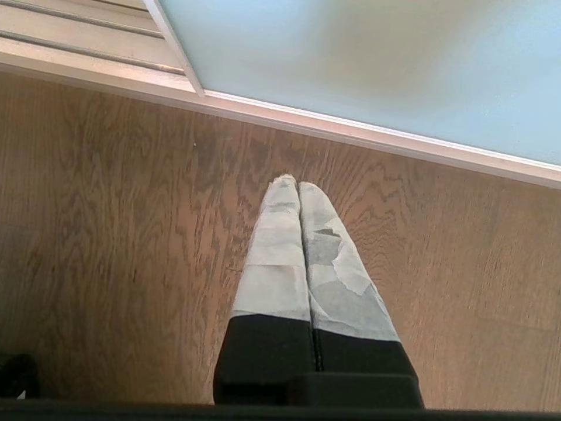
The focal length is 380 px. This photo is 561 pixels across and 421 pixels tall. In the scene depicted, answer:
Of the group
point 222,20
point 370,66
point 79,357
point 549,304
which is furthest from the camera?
point 549,304

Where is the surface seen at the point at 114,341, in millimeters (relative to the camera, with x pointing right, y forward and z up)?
(-245, 537, -192)

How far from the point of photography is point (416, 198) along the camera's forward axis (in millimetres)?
555

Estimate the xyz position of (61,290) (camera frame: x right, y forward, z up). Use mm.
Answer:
(-319, 529, -117)

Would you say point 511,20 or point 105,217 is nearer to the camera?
point 511,20

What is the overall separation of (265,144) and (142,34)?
211 millimetres

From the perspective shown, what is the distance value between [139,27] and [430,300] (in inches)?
21.45

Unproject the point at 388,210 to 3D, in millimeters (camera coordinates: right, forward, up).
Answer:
(154, 553, 0)

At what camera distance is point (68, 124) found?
1.708ft

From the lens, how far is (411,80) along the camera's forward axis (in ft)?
1.059

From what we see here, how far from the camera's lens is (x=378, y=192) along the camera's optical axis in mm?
551

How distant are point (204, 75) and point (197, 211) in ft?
0.686

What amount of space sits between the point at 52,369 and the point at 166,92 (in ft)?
1.425

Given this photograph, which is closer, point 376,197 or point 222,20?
point 222,20

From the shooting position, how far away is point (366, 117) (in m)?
0.443

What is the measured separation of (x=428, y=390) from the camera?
56.9 centimetres

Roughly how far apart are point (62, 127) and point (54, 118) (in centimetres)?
1.8

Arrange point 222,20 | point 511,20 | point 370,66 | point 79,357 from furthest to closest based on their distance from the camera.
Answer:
1. point 79,357
2. point 370,66
3. point 222,20
4. point 511,20

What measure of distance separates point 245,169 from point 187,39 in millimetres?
247

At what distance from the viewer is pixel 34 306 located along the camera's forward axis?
1.731 feet

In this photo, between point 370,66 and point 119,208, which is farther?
point 119,208

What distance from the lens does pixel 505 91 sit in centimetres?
30.9

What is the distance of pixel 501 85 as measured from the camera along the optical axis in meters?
0.301
